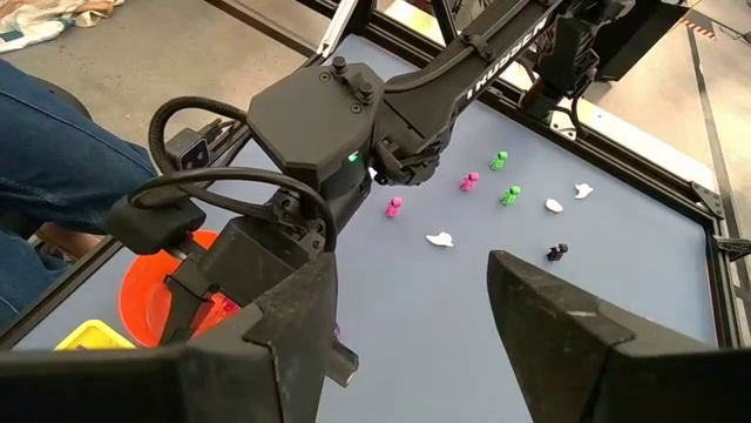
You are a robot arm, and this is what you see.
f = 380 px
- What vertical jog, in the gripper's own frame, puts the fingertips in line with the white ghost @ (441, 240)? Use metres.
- 0.155 m down
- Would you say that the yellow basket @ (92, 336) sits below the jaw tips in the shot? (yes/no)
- yes
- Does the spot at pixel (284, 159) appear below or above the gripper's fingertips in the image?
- above
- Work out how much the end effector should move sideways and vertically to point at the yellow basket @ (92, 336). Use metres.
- 0.234 m left; 0.143 m down
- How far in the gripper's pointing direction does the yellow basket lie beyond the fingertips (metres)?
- 0.149 m
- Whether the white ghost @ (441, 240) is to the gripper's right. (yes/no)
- yes
